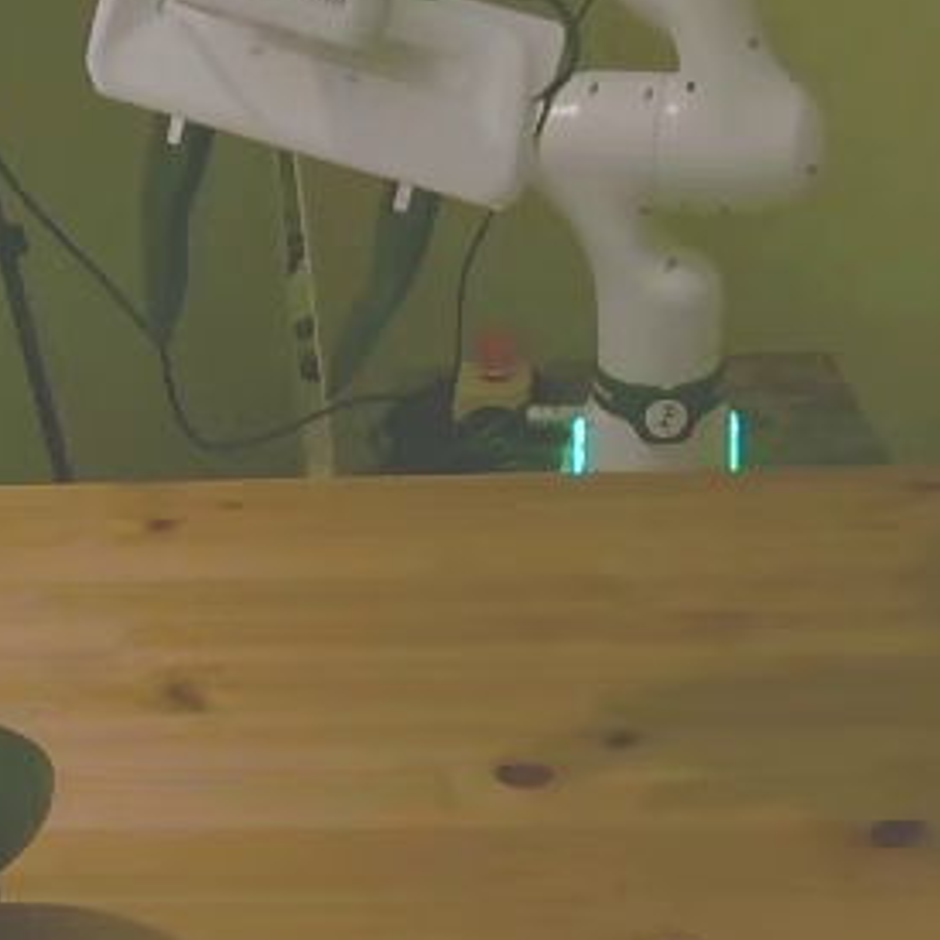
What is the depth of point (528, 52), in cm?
54.7
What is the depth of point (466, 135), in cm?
55.7
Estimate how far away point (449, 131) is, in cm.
55.8
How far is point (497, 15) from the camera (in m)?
0.545
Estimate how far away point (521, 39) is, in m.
0.545
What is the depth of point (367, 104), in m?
0.564
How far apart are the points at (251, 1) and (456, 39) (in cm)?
9.3
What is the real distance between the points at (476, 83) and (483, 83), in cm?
0.3
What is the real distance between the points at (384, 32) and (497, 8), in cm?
4.9
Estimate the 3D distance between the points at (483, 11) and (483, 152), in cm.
5.5
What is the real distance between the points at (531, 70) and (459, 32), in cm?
3.3
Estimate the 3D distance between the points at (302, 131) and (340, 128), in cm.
1.7
